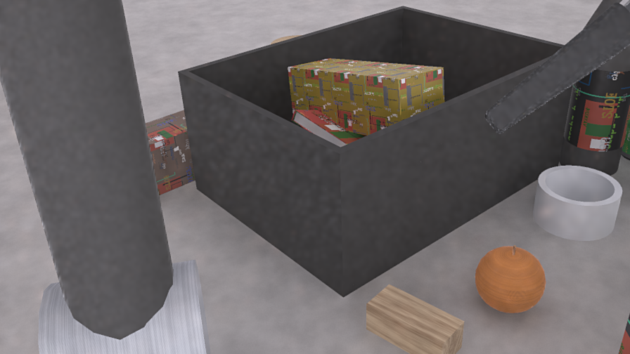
Input: How far away does the box at (365, 91) sit from the point where this was shot? I need it in m.
Output: approx. 0.698 m
Input: distance camera the block at (413, 323)
I need it in m.
Output: approx. 0.568 m
Input: How far away does the surface at (422, 6) sit from the point where this was shot? I need it in m.
Output: approx. 1.594 m
Input: Determine whether the surface at (87, 268) is located at a distance greater than 0.8 m from the camera. Return a boolean.
Output: false
Input: The box at (365, 91) from the block at (413, 323), distance? I need it in m.
Output: approx. 0.265 m
